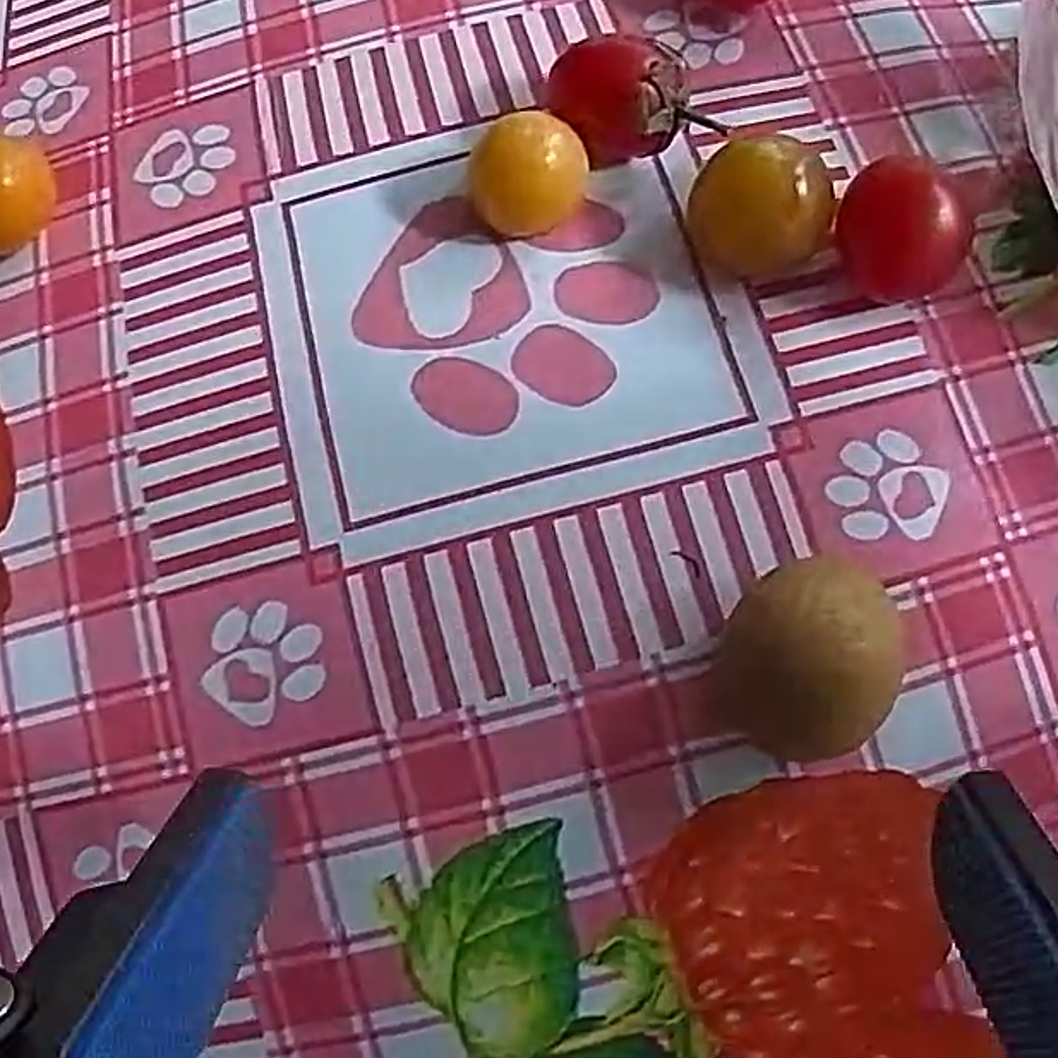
Hey, how wide's the brown longan?
[1] 0.096 meters
[2] 0.025 meters
[3] 0.049 meters
[4] 0.188 meters
2
How far into the scene is the counter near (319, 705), counting from the camera?
[1] 0.075 meters
[2] 0.149 meters
2
what depth is the brown longan at
[1] 0.280 meters
[2] 0.608 meters
[3] 1.318 meters
[4] 0.129 meters
4
Could you tell me how far apart the brown longan near (811, 657) and the counter really are?
[1] 0.294 meters
[2] 0.071 meters
[3] 0.144 meters
2
